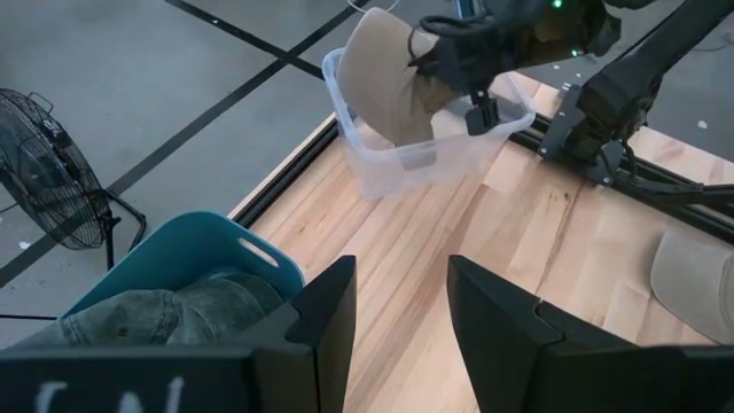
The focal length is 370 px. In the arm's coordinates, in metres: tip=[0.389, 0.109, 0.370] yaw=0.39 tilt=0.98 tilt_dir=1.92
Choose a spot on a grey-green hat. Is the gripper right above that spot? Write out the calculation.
Grey-green hat: at (172, 316)
Where the gripper would land: below the picture
Error right in the picture ≈ -0.182 m
Error up in the picture ≈ 0.075 m
Picture right, in the arm's axes = (cos(yaw), sin(yaw)) = (cos(0.39), sin(0.39)) = (0.925, 0.380)
Picture up, in the arm's axes = (-sin(yaw), cos(yaw)) = (-0.380, 0.925)
Move = error right × picture right + error up × picture up = -0.182 × (0.925, 0.380) + 0.075 × (-0.380, 0.925) = (-0.197, 0.000) m
Goal = tip + move = (0.389, 0.109) + (-0.197, 0.000) = (0.192, 0.109) m
Length of the move = √((-0.197)² + 0.000²) = 0.197 m
Lined up (within 0.02 m)? 0.197 ≥ 0.02, so no
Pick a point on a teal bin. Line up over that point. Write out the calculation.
Teal bin: at (196, 248)
Where the gripper would land: below the picture
Error right in the picture ≈ -0.203 m
Error up in the picture ≈ 0.176 m
Picture right, in the arm's axes = (cos(yaw), sin(yaw)) = (cos(0.39), sin(0.39)) = (0.925, 0.380)
Picture up, in the arm's axes = (-sin(yaw), cos(yaw)) = (-0.380, 0.925)
Move = error right × picture right + error up × picture up = -0.203 × (0.925, 0.380) + 0.176 × (-0.380, 0.925) = (-0.255, 0.086) m
Goal = tip + move = (0.389, 0.109) + (-0.255, 0.086) = (0.134, 0.195) m
Length of the move = √((-0.255)² + 0.086²) = 0.269 m
Already lined up (within 0.02 m)? 0.269 ≥ 0.02, so no
